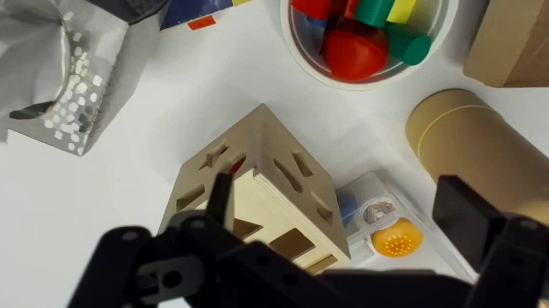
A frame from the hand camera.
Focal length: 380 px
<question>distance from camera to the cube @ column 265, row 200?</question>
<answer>35.1 centimeters</answer>
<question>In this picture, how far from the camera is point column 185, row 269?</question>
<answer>11.3 centimeters</answer>
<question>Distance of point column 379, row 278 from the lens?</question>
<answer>9.6 centimeters</answer>
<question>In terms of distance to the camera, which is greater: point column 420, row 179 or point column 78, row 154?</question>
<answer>point column 420, row 179</answer>
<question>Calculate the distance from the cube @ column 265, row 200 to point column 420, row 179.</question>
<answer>25.6 centimeters</answer>
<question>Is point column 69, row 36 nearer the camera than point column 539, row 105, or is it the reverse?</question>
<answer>point column 69, row 36</answer>
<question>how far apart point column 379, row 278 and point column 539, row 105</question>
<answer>45.2 centimeters</answer>
